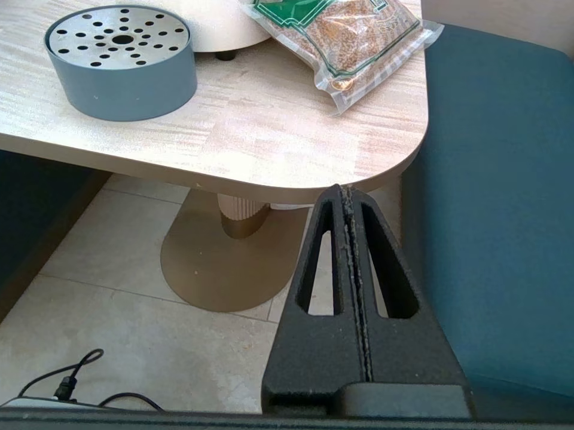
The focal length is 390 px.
**How far does the point at (x=509, y=193) lie from the point of view of this shot in inches? Return JSON.**
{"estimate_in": 27.5}

**Compare the point at (x=299, y=149) with the point at (x=55, y=169): which one is closer to the camera? Return JSON.**
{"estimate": "point at (x=299, y=149)"}

**Give the depth of the point at (x=219, y=378) relative to the camera. In inches, please. Return JSON.**
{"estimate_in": 34.8}

